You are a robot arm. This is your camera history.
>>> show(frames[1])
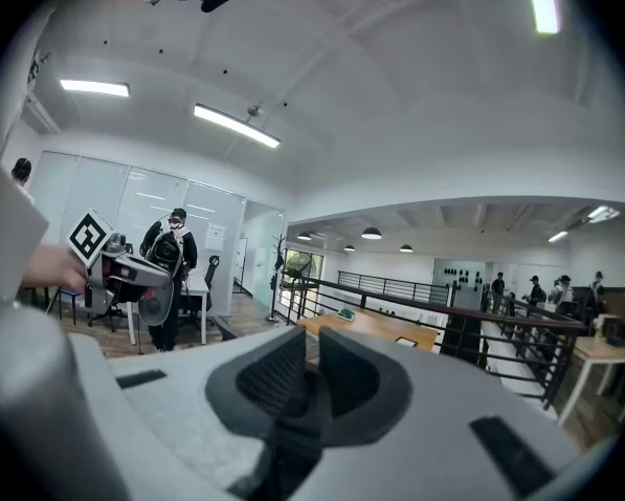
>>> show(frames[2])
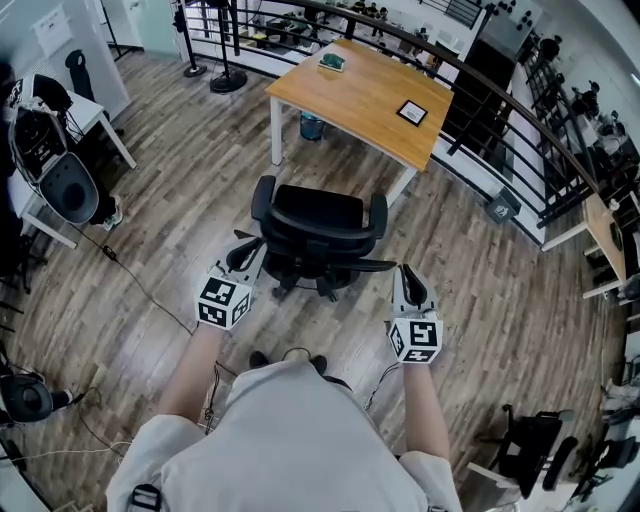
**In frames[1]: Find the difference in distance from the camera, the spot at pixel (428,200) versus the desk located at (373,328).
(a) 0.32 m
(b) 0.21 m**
b

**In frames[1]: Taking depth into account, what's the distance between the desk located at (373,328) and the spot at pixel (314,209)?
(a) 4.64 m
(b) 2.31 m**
b

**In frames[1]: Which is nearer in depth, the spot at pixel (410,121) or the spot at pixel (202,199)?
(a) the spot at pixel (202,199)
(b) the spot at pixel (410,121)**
b

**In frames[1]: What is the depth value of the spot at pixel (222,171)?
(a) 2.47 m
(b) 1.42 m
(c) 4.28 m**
a

